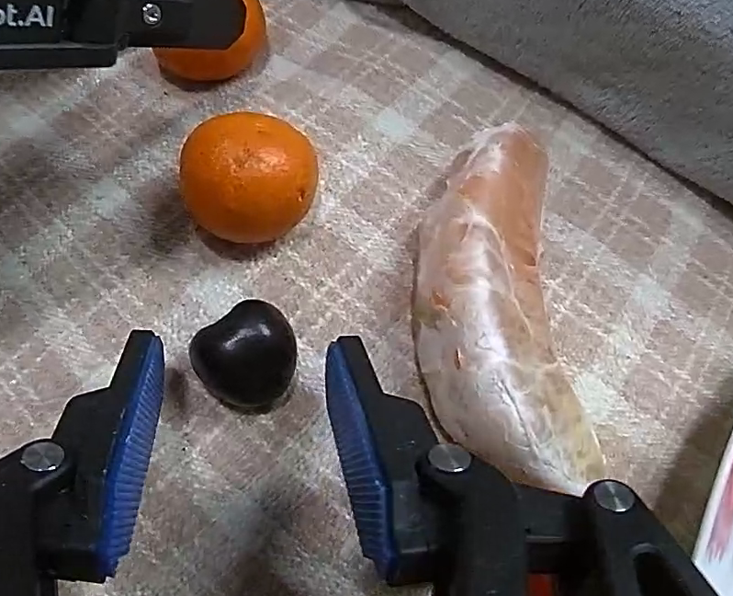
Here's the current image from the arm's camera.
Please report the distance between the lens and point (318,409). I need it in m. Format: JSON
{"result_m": 0.137}

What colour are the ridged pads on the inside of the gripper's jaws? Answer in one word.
Blue

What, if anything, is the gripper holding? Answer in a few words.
Nothing, the jaws are open

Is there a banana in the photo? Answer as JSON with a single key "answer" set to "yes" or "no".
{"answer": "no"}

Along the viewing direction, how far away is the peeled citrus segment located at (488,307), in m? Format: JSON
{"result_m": 0.122}

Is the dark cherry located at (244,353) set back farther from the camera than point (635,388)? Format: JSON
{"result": false}

